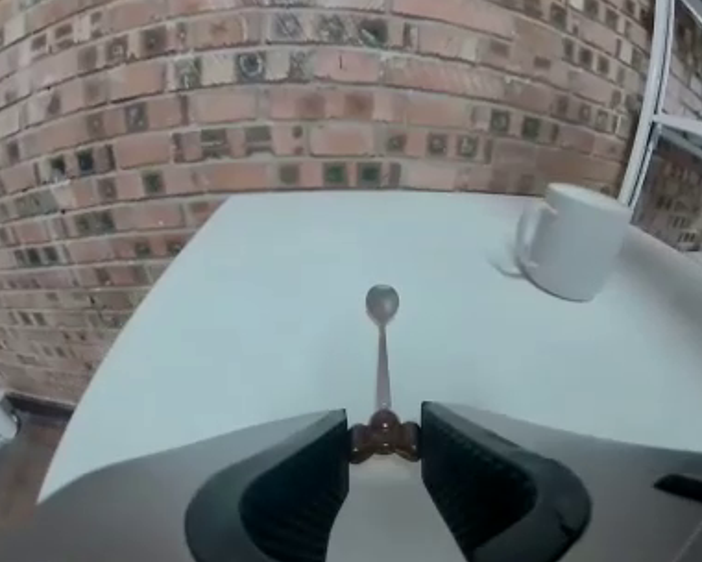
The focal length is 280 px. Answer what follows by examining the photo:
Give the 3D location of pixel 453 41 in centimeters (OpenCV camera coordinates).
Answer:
(16.5, -41.1, 36.0)

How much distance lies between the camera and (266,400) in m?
0.154

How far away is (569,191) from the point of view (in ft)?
0.646

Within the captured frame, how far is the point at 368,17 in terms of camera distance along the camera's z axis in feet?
1.107

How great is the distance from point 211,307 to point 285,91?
37.1 centimetres

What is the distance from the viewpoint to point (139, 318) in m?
0.206

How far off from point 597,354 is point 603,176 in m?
0.660

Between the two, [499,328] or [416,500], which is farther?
[499,328]

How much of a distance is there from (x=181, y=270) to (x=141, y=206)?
33.6 centimetres

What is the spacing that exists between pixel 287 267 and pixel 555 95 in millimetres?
616

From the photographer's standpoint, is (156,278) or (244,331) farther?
(156,278)

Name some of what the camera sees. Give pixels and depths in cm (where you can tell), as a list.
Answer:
- spoon (379, 344)
- table (194, 348): 18.4 cm

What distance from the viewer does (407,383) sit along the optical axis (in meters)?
0.161

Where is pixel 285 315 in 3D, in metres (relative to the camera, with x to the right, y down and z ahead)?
(-0.050, 0.026, 0.214)

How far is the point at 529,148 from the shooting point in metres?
0.474

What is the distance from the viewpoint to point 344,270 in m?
0.268

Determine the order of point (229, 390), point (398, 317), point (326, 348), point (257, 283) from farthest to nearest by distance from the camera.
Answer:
point (257, 283), point (398, 317), point (326, 348), point (229, 390)

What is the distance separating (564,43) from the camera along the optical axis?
0.347 meters
